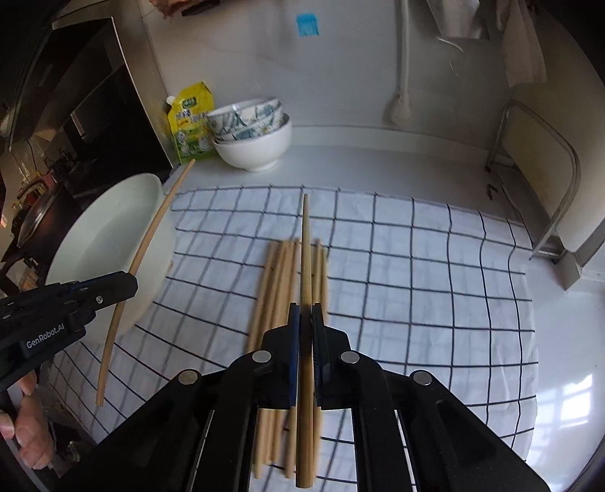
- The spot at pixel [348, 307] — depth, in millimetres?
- 218 millimetres
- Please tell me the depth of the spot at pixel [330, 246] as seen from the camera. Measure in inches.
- 10.3 inches
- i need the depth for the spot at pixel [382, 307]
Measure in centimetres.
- 21.2 centimetres
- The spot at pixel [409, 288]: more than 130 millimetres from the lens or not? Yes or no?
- yes
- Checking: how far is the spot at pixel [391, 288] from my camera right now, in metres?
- 0.222 metres
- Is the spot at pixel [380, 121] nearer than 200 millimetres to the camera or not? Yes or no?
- no
